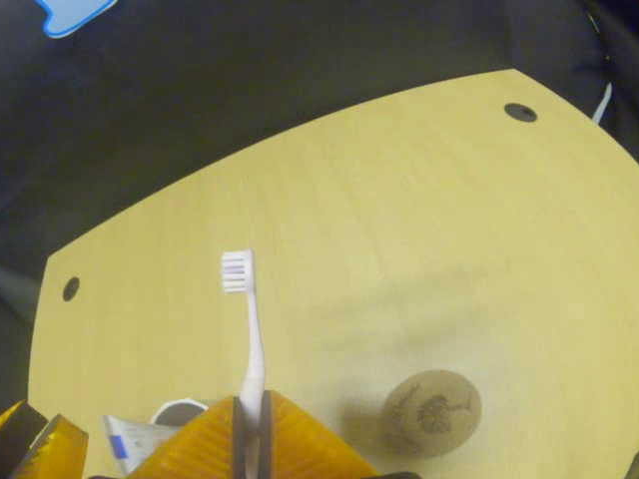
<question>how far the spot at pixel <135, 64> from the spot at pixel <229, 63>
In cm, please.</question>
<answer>12.9</answer>
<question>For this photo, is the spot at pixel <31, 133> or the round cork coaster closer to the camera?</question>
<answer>round cork coaster</answer>
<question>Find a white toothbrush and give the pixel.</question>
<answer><256, 370></answer>
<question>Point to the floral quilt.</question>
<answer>no floral quilt in this image</answer>
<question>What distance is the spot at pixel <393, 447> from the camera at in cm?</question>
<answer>22.3</answer>
